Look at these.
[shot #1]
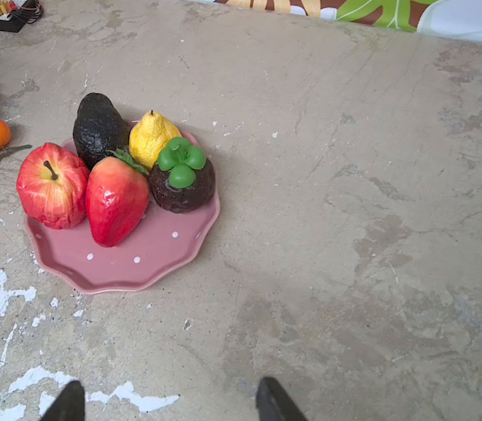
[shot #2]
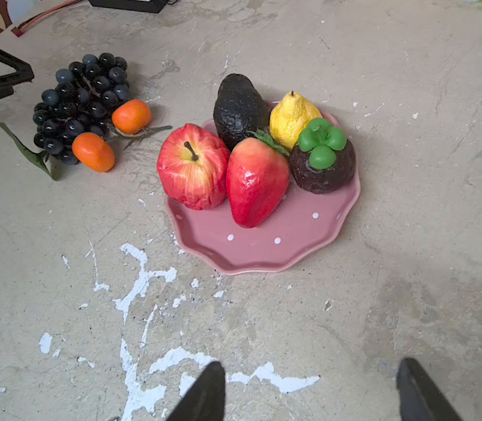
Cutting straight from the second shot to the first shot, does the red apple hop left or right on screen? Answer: left
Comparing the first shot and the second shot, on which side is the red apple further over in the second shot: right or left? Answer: right
